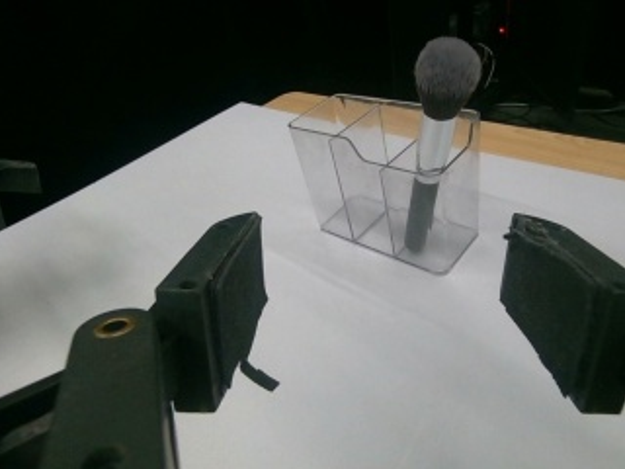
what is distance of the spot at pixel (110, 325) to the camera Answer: 0.072 m.
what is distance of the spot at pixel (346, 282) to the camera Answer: 0.320 m.
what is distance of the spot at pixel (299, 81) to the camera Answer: 1.553 m.
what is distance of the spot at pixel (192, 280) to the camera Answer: 0.075 m.
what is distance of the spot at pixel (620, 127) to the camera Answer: 1.526 m.
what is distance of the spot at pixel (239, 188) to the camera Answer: 0.469 m.
